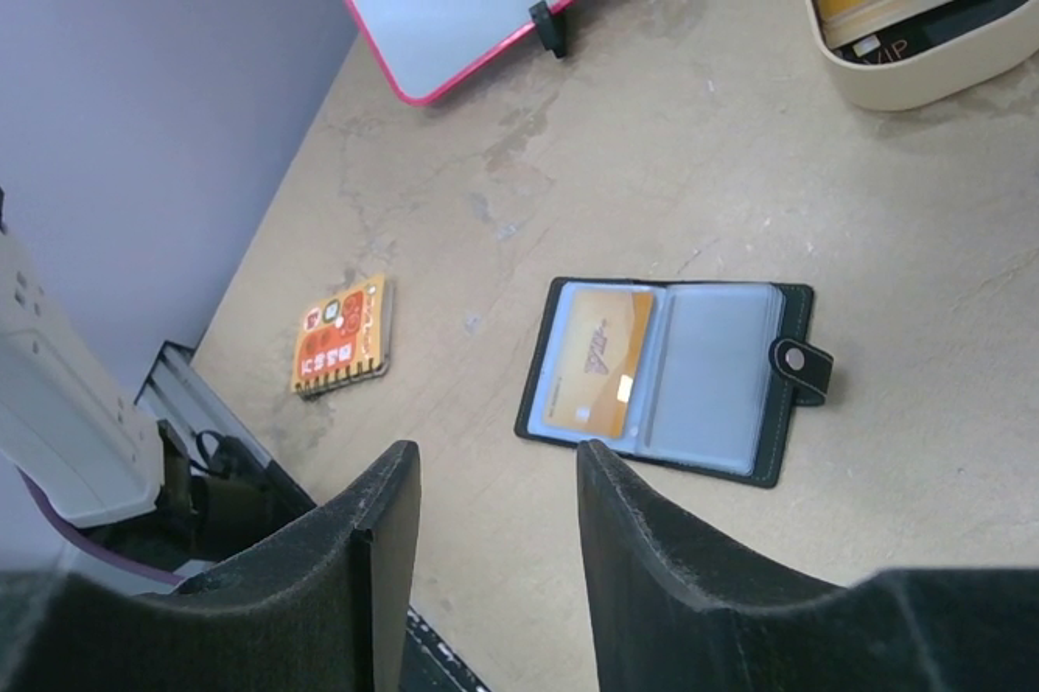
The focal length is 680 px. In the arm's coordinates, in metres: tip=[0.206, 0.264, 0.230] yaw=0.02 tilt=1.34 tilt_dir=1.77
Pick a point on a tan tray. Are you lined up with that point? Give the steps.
Tan tray: pixel (929, 73)
Where the gripper would land if lowered straight down: (782, 561)
Offset right in the picture ≈ 0.107 m
Offset up in the picture ≈ 0.211 m
Picture right, in the arm's axes = (cos(yaw), sin(yaw)) = (cos(0.02), sin(0.02)) = (1.000, 0.020)
Picture up, in the arm's axes = (-sin(yaw), cos(yaw)) = (-0.020, 1.000)
Move = offset right × picture right + offset up × picture up = 0.107 × (1.000, 0.020) + 0.211 × (-0.020, 1.000) = (0.103, 0.213) m
Goal = tip + move = (0.206, 0.264) + (0.103, 0.213) = (0.309, 0.477) m
Distance to move = √(0.103² + 0.213²) = 0.237 m
Lined up (within 0.02 m)? 0.237 ≥ 0.02, so no
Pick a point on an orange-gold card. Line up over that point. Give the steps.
Orange-gold card: pixel (590, 361)
Where the gripper would land if lowered straight down: (782, 561)
Offset right in the picture ≈ -0.087 m
Offset up in the picture ≈ 0.120 m
Picture right, in the arm's axes = (cos(yaw), sin(yaw)) = (cos(0.02), sin(0.02)) = (1.000, 0.020)
Picture up, in the arm's axes = (-sin(yaw), cos(yaw)) = (-0.020, 1.000)
Move = offset right × picture right + offset up × picture up = -0.087 × (1.000, 0.020) + 0.120 × (-0.020, 1.000) = (-0.089, 0.118) m
Goal = tip + move = (0.206, 0.264) + (-0.089, 0.118) = (0.117, 0.382) m
Distance to move = √((-0.089)² + 0.118²) = 0.148 m
Lined up to begin with (within 0.02 m)? 0.148 ≥ 0.02, so no
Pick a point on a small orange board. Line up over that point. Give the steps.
Small orange board: pixel (342, 336)
Where the gripper would land if lowered straight down: (782, 561)
Offset right in the picture ≈ -0.303 m
Offset up in the picture ≈ 0.195 m
Picture right, in the arm's axes = (cos(yaw), sin(yaw)) = (cos(0.02), sin(0.02)) = (1.000, 0.020)
Picture up, in the arm's axes = (-sin(yaw), cos(yaw)) = (-0.020, 1.000)
Move = offset right × picture right + offset up × picture up = -0.303 × (1.000, 0.020) + 0.195 × (-0.020, 1.000) = (-0.307, 0.189) m
Goal = tip + move = (0.206, 0.264) + (-0.307, 0.189) = (-0.101, 0.453) m
Distance to move = √((-0.307)² + 0.189²) = 0.361 m
Lined up to begin with (within 0.02 m)? 0.361 ≥ 0.02, so no
